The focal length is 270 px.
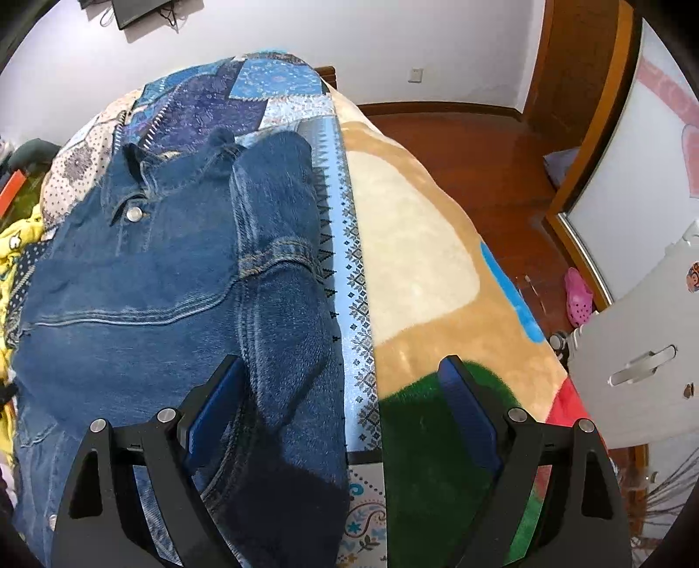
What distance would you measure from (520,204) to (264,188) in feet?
3.815

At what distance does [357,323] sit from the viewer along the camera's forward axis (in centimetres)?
14.4

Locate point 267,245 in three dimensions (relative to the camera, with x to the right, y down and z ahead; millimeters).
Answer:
(-39, -23, 137)

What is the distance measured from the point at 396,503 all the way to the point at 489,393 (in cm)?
7.5

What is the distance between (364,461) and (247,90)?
624mm

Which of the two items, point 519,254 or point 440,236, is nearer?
point 440,236

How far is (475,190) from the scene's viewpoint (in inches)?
38.26

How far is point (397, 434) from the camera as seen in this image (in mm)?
117

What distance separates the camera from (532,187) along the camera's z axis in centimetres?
98.3

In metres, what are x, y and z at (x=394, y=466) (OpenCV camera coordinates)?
(0.026, 0.086, 0.110)

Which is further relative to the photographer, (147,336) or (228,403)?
(147,336)

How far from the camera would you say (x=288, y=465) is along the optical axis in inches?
3.90

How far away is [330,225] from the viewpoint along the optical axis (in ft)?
0.589

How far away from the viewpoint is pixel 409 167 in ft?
0.810

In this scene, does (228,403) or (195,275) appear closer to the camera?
(228,403)

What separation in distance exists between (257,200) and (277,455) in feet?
0.446

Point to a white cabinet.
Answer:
[642, 358]

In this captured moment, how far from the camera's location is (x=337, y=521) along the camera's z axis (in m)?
0.091

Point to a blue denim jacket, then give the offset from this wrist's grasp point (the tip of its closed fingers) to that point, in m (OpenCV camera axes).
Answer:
[144, 280], offset (-0.157, -0.044, 0.043)

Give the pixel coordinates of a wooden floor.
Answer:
(489, 175)

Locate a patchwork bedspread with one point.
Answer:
[245, 101]
